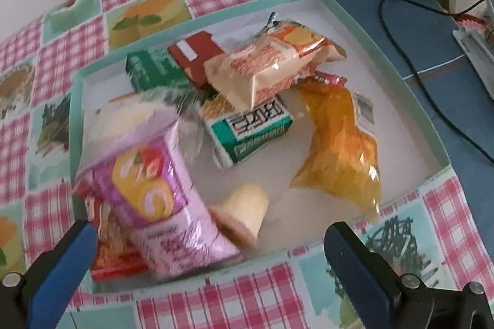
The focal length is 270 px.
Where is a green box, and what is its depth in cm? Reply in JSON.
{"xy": [248, 129], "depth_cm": 19.0}
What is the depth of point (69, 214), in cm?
22.6
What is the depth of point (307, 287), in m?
0.162
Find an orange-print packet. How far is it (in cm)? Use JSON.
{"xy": [262, 69], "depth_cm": 16.7}
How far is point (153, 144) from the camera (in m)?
0.136
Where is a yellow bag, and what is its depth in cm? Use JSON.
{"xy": [342, 149], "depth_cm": 14.1}
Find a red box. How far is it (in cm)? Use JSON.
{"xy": [195, 51], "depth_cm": 23.9}
